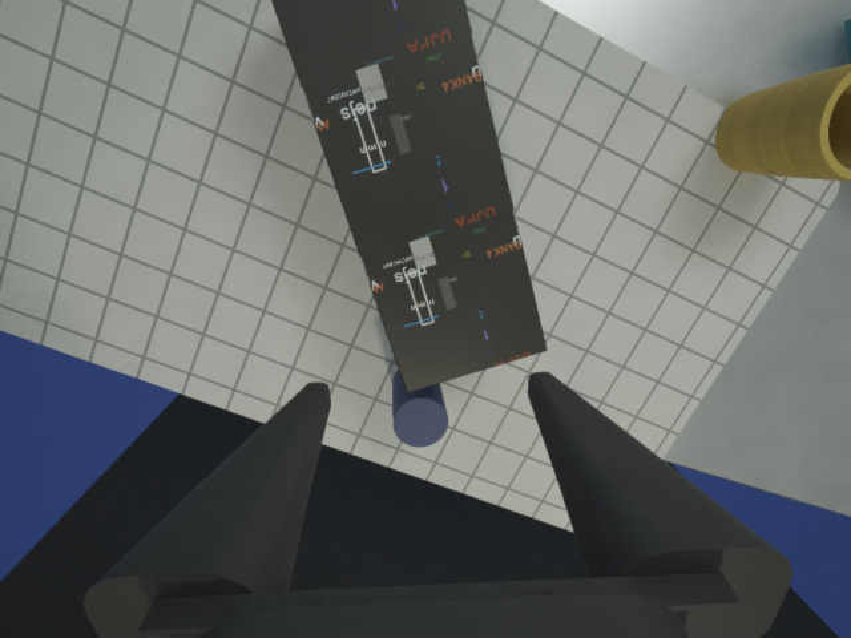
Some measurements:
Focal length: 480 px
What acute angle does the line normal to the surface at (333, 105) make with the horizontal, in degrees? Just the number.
90

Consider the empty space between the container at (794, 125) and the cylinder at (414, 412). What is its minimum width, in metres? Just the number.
0.251

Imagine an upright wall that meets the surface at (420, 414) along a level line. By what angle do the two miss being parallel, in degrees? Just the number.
90

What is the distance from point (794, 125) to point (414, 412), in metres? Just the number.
0.274

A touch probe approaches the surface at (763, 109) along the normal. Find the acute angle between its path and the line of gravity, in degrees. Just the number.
87

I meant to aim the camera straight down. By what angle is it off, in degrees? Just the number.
17

